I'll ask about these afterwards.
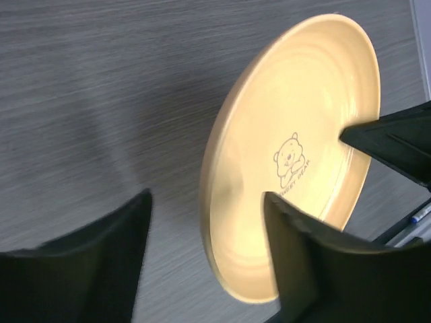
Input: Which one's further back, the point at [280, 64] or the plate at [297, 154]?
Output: The plate at [297, 154].
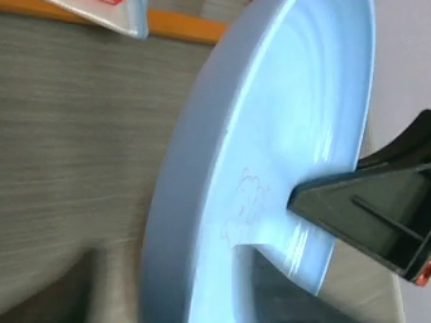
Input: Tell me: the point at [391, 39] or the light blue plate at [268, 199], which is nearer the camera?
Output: The light blue plate at [268, 199].
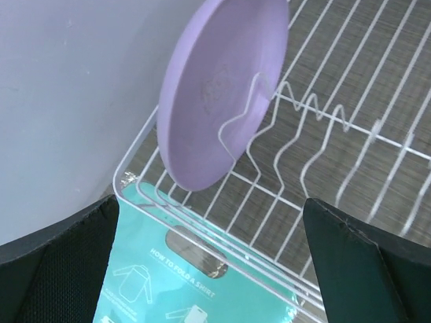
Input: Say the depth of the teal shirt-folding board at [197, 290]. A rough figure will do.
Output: 34 cm.
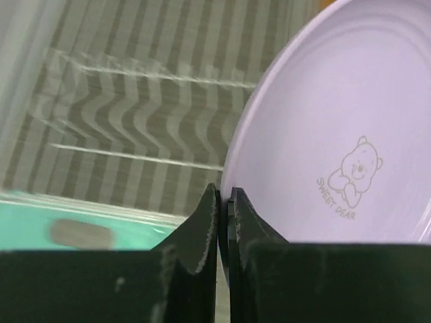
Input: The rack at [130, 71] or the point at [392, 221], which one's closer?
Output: The point at [392, 221].
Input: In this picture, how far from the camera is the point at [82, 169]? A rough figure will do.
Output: 43 cm.
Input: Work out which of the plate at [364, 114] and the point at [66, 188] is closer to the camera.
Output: The plate at [364, 114].
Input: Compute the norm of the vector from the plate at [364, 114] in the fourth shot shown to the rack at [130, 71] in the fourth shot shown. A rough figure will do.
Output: 35 cm.
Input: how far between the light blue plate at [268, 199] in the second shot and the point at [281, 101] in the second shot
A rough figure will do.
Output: 5 cm.
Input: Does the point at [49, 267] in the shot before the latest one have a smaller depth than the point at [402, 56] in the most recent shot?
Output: Yes.
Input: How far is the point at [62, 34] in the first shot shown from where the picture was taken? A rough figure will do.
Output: 23 cm.
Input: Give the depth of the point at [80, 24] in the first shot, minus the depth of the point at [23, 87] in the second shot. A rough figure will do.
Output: -11 cm.
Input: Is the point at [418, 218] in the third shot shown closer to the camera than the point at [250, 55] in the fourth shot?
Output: Yes.
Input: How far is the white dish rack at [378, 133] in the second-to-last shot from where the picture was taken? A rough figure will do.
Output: 34 cm.
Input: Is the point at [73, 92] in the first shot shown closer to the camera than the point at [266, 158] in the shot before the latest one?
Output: Yes.
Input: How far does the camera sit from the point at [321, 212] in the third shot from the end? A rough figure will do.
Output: 27 cm.
